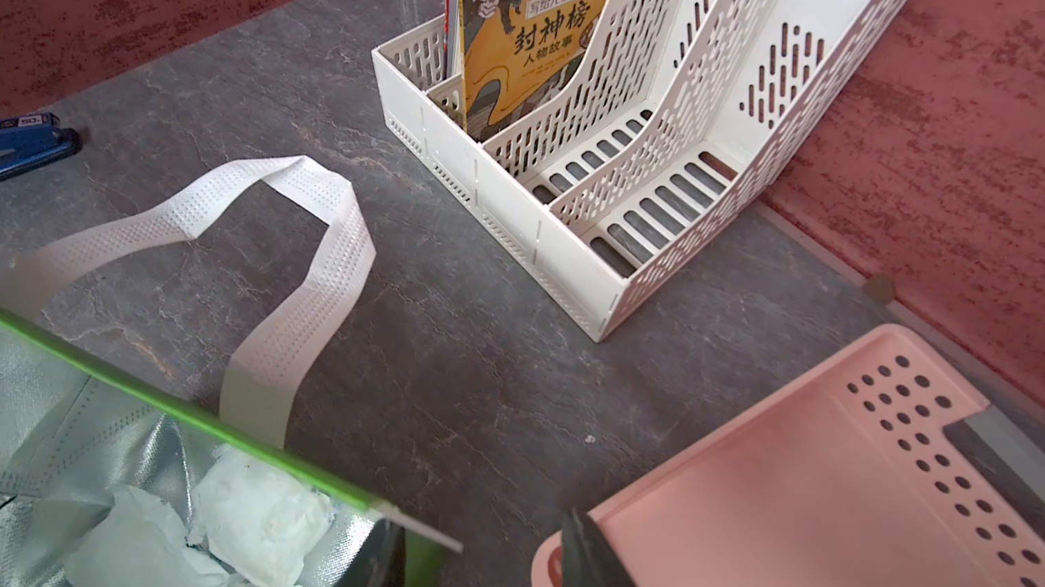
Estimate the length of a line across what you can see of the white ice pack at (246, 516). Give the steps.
Physical size ≈ 8.6 cm
Edges: (194, 486), (308, 552)
Size in pixels = √((308 − 194)² + (552 − 486)²) = 132 px
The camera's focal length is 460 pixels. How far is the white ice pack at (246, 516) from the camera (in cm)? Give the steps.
Distance = focal length × physical size / size in pixels = 460 × 8.6 / 132 = 30.0 cm
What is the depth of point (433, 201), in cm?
47.3
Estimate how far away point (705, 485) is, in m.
0.337
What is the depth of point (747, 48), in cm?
41.2
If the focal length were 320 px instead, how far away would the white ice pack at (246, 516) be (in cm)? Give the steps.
Distance = focal length × physical size / size in pixels = 320 × 8.6 / 132 = 20.8 cm
